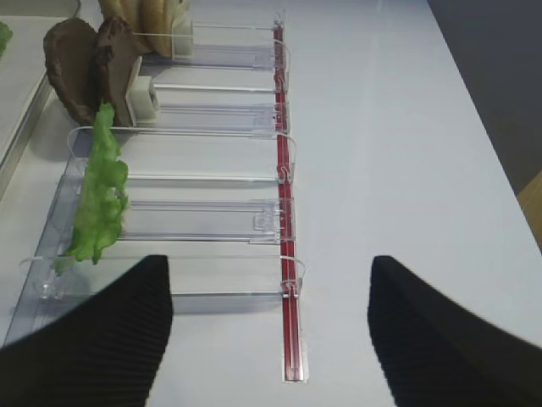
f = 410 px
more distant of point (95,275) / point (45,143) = point (45,143)
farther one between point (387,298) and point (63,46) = point (63,46)
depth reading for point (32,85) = 17 inches
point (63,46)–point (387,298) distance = 13 inches
